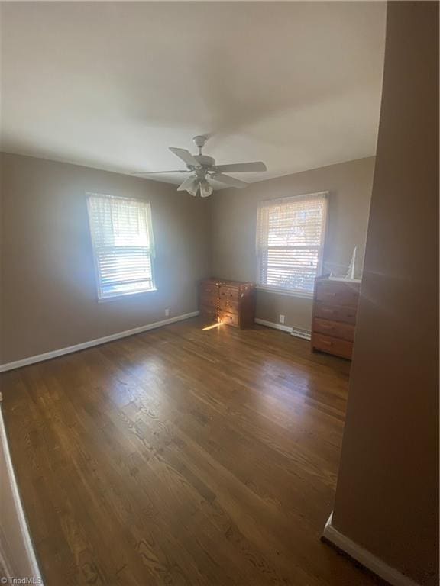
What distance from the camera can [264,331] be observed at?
3844mm

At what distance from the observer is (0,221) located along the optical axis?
2.48 m

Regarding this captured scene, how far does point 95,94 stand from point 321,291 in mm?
2886

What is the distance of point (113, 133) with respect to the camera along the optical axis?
2.12 m

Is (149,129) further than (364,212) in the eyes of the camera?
No

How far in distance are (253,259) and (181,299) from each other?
5.12 ft

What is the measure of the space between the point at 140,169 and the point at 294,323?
325 centimetres

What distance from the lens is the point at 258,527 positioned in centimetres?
120

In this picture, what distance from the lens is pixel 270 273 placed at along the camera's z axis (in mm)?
3867

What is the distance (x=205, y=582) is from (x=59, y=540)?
2.54 ft

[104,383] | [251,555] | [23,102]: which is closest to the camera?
[251,555]

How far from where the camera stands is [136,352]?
10.4ft

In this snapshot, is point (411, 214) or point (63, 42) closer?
point (411, 214)

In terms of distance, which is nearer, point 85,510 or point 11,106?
point 85,510

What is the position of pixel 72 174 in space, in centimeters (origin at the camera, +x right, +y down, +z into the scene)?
(-189, -153, 291)

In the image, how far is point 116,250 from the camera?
3.41m

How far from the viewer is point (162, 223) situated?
3877mm

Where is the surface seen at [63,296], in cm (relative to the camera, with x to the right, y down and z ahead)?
(-208, 5, 302)

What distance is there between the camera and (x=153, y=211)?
12.2ft

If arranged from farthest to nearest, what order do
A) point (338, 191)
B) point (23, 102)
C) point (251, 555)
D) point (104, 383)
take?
point (338, 191)
point (104, 383)
point (23, 102)
point (251, 555)

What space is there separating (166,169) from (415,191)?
3.11 meters

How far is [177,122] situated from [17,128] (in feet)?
4.73

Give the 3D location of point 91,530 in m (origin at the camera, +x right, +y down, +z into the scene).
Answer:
(-0.68, 1.26, 1.20)
